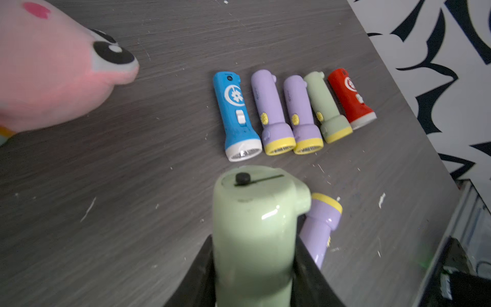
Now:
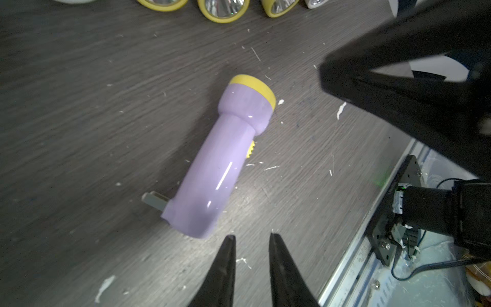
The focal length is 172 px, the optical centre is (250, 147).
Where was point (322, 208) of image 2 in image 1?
[375, 285]
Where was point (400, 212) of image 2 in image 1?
[450, 298]
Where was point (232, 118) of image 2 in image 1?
[318, 222]
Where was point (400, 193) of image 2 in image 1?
[447, 276]
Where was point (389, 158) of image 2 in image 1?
[431, 240]
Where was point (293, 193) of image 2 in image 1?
[352, 271]
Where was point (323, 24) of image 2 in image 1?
[362, 137]
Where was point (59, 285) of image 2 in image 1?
out of view
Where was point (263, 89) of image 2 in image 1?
[335, 204]
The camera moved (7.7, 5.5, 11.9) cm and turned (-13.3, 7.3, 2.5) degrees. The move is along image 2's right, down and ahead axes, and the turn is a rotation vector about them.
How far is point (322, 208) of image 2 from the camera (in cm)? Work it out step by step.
Same point in image 1: (375, 285)
Lens distortion: small, but non-square pixels can throw off triangulation
Depth by eye ≈ 22.4 cm
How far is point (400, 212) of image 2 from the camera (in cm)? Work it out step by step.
Same point in image 1: (450, 298)
Lens distortion: small, but non-square pixels can throw off triangulation
Depth by eye ≈ 28.0 cm
